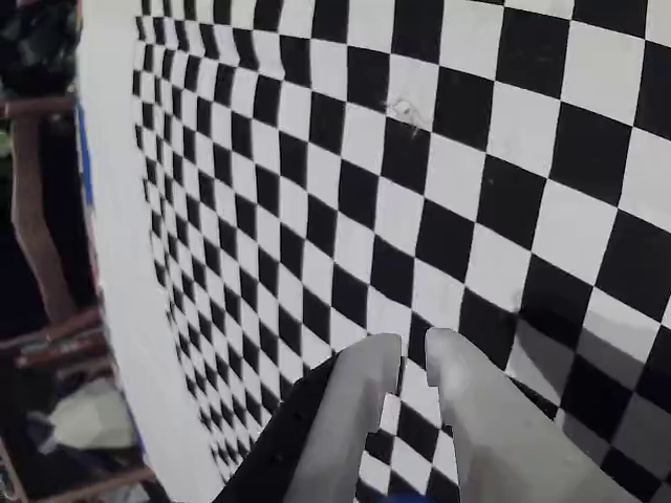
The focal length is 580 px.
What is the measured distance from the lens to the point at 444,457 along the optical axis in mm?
199

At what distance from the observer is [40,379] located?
133.2 centimetres

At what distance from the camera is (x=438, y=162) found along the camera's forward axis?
16.4 centimetres

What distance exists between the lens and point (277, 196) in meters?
0.241

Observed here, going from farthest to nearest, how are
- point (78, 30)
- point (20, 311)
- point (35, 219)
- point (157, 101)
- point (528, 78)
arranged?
point (20, 311), point (35, 219), point (78, 30), point (157, 101), point (528, 78)

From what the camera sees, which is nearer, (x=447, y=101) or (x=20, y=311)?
(x=447, y=101)

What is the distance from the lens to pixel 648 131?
11.2 centimetres

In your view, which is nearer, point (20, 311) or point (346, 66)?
point (346, 66)

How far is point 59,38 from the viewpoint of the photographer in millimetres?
844

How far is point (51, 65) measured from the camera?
86.1cm

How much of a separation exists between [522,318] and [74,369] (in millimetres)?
1584

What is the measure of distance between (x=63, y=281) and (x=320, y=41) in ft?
2.454

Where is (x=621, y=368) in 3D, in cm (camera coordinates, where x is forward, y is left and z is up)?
(13.1, -6.2, -3.1)

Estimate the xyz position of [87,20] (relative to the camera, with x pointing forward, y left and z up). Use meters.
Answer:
(0.456, 0.287, 0.225)

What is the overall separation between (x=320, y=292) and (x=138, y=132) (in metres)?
0.233

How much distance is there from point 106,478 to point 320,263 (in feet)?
4.415

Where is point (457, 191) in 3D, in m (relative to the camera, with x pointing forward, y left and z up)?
(0.162, -0.023, 0.016)

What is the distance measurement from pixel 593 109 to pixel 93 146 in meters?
0.510

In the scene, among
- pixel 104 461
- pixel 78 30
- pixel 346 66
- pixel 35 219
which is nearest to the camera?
pixel 346 66

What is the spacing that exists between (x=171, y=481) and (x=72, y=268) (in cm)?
36.3

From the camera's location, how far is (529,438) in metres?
0.078

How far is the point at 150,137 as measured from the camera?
36.0cm

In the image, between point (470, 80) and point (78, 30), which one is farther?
point (78, 30)
